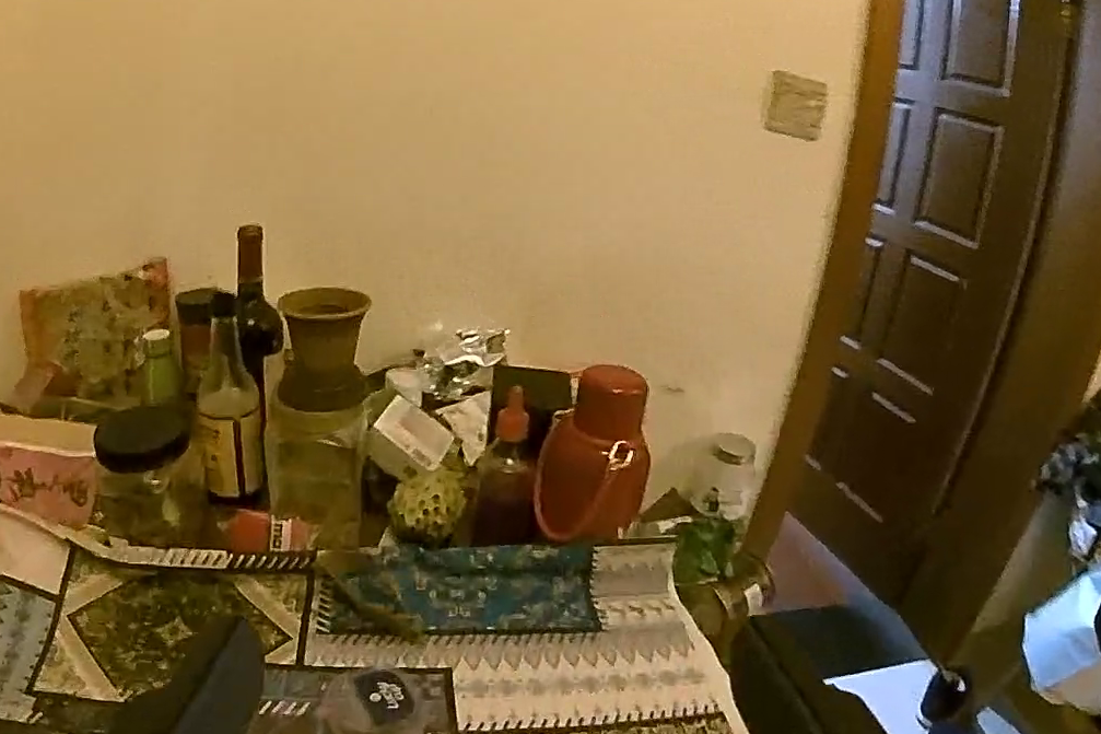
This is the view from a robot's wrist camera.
A tool is carried from the red flask straight over to the small dark round packet at pixel [387, 698]. Does it head left or right in the picture?
Answer: left
From the camera's view, which side of the small dark round packet at pixel [387, 698] faces away from the red flask, left or right, so a sideways reach there won't hit the red flask?
Answer: left
